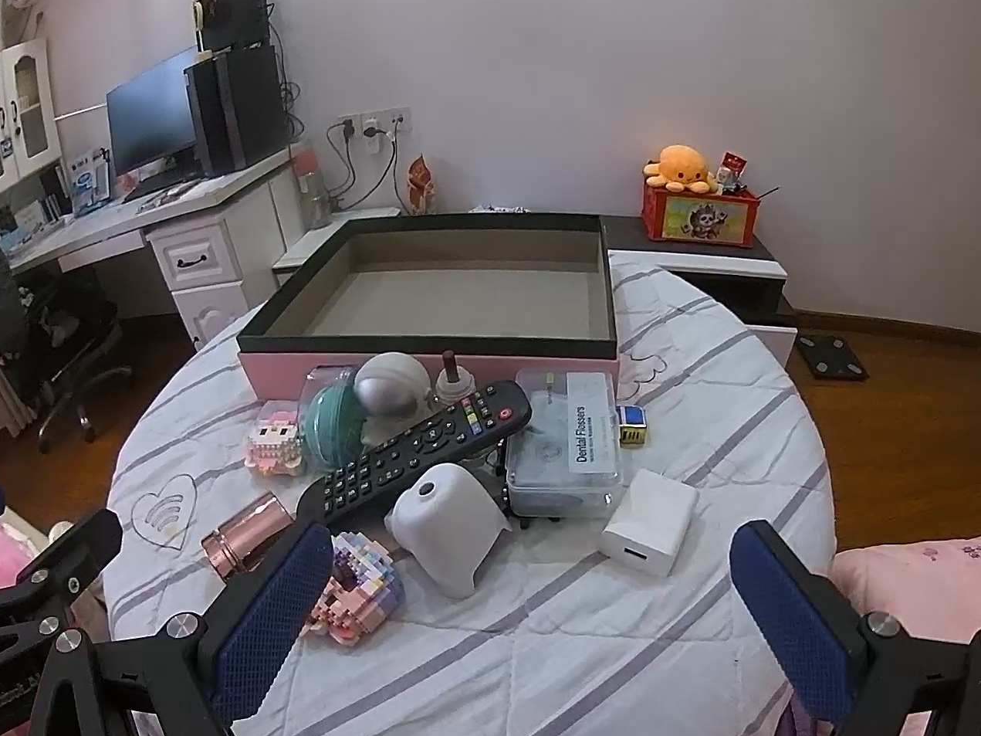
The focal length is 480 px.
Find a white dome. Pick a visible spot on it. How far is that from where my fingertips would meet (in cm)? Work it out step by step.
Where the fingertips would meet: pixel (532, 521), depth ~ 12.9 cm
White dome: pixel (449, 526), depth ~ 21.5 cm
Forward = object depth - fingertip depth = 21.5 - 12.9 = 8.6 cm
Right of the fingertips ~ -3.8 cm
Down from the fingertips ~ 2.7 cm
Total distance = sqrt(forward**2 + right**2 + down**2) = sqrt(8.6**2 + (-3.8)**2 + 2.7**2) = 9.8 cm
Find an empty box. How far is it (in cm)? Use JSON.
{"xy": [453, 283], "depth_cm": 47.1}
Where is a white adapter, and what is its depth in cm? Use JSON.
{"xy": [650, 522], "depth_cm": 23.3}
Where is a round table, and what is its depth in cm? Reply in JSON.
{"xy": [615, 673], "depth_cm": 18.9}
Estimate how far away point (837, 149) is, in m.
1.229
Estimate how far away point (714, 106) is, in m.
1.215
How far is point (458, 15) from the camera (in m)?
1.075
